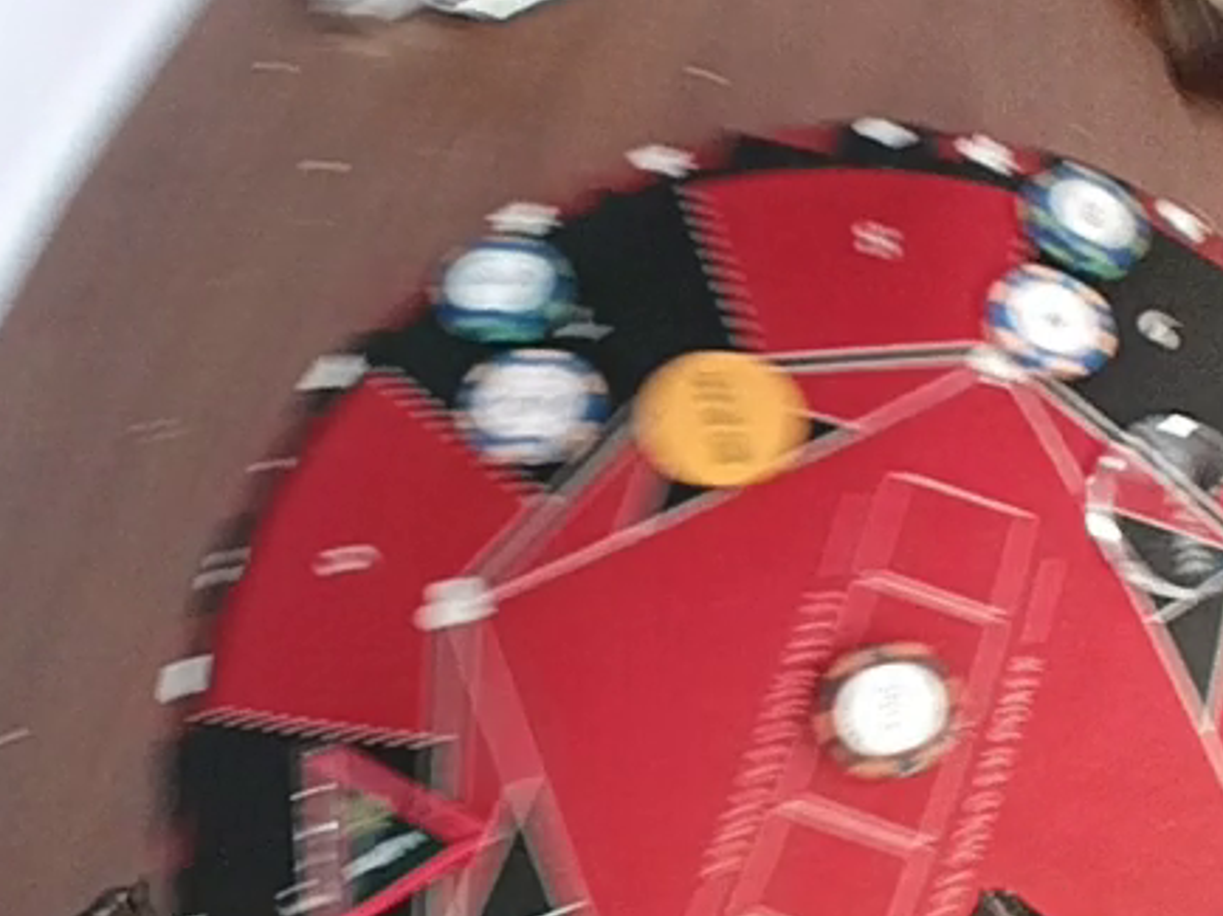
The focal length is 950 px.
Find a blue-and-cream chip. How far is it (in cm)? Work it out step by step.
Position in the image: (531, 404)
Endpoints: (532, 350), (532, 463)
Apparent span = 463 − 350 = 113 px
Real span ≈ 4.1 cm
Distance from the camera = focal length × real span / apparent span = 950 × 4.1 / 113 = 34.5 cm
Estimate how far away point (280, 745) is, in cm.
30.9
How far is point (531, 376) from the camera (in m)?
0.330
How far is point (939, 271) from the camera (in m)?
0.322
